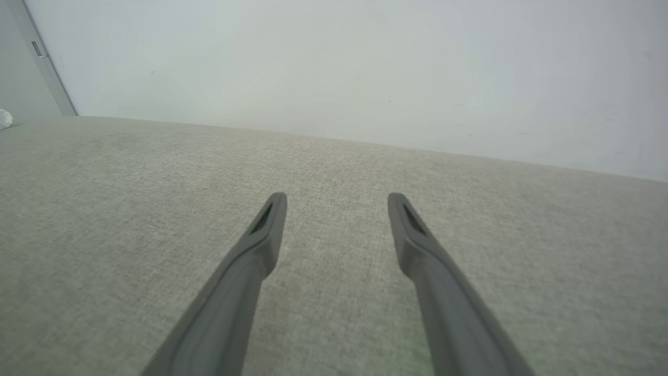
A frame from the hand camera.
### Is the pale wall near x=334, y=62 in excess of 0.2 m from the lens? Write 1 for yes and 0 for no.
1

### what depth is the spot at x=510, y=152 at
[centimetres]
Estimated at 38.5 cm.

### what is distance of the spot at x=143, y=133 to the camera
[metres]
Somewhere near 0.290 m.

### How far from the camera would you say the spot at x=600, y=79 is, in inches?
I'd say 12.2 in.

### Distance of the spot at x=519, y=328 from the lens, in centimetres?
Roughly 9.5 cm.

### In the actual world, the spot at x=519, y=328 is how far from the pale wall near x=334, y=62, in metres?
Estimated: 0.404 m.

